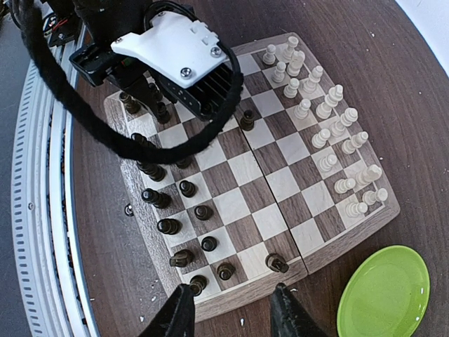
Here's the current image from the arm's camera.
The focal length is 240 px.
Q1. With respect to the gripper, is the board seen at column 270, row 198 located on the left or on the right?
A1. Right, no doubt.

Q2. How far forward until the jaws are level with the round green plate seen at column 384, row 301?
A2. That'd be 3.0 in.

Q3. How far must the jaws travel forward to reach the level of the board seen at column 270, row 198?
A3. 5.7 in ahead.

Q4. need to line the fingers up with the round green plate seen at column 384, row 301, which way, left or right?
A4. Right, that's it.

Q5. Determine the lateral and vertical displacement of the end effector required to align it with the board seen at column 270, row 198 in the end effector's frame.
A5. Move 1.6 in to the right and 1.5 in down.

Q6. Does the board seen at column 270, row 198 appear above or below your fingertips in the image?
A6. In the image, the board seen at column 270, row 198 is above the fingertips.

